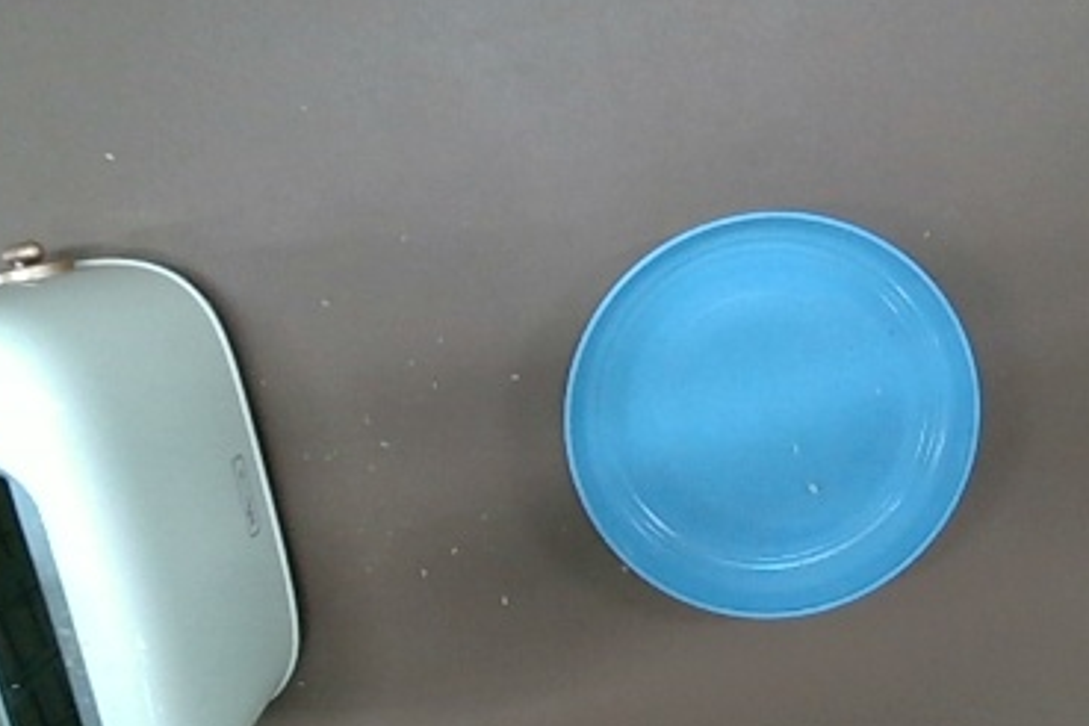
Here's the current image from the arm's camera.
### Pulling the toaster toward the side edge of the photo it's farthest from: left or right?
Right

### Does dragging the toaster leftward take it away from the middle of the image?
Yes

